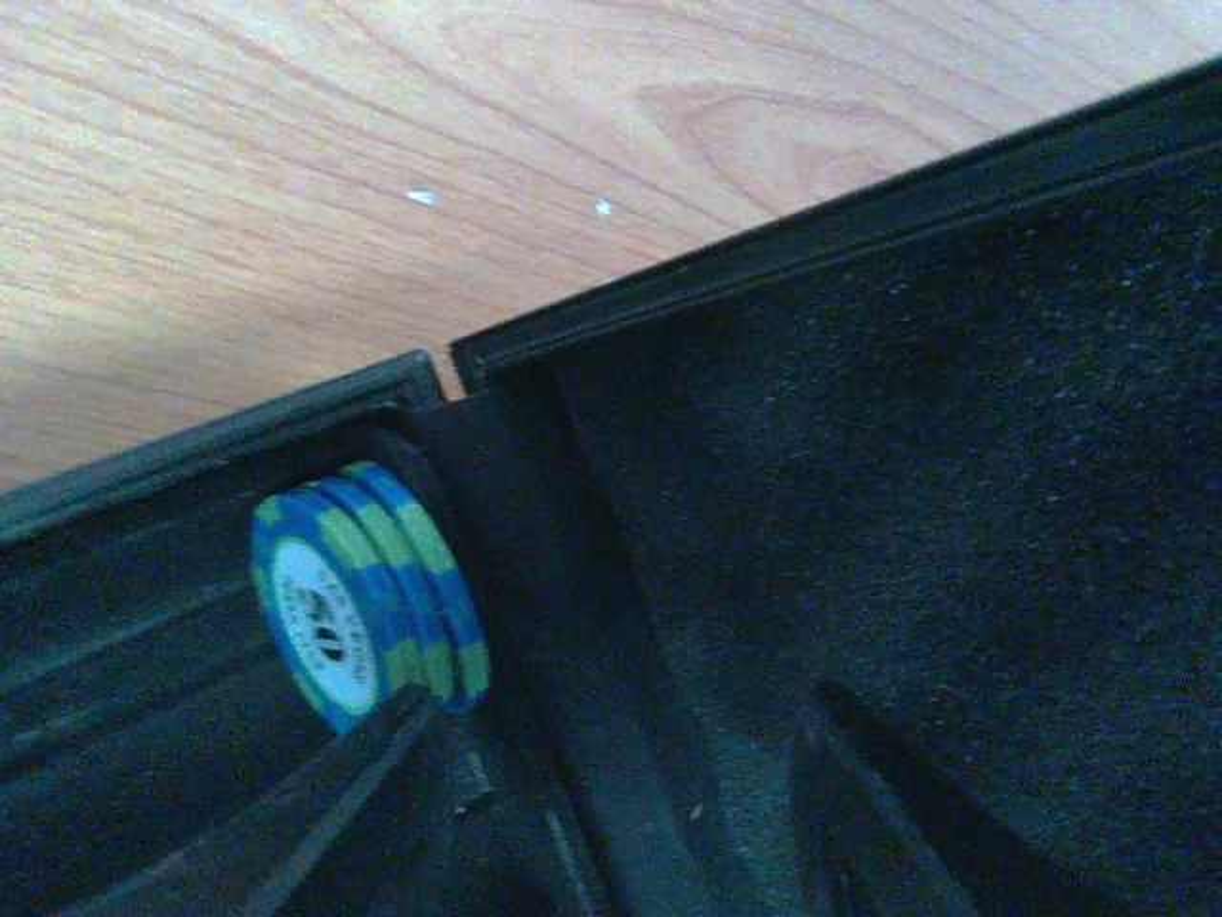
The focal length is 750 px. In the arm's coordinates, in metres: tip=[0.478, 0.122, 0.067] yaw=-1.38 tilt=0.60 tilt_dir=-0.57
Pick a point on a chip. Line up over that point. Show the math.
Chip: pixel (447, 581)
Going straight down, the gripper lands at: (574, 685)
Error right in the picture ~ -0.019 m
Error up in the picture ~ 0.017 m
Picture right, in the arm's axes = (cos(yaw), sin(yaw)) = (cos(-1.38), sin(-1.38)) = (0.190, -0.982)
Picture up, in the arm's axes = (-sin(yaw), cos(yaw)) = (0.982, 0.190)
Move = error right * picture right + error up * picture up = -0.019 * (0.190, -0.982) + 0.017 * (0.982, 0.190) = (0.013, 0.022) m
New position = tip + move = (0.478, 0.122) + (0.013, 0.022) = (0.491, 0.144) m
Distance to move = sqrt(0.013**2 + 0.022**2) = 0.026 m
Lined up already (within 0.02 m)? 0.026 >= 0.02, so no
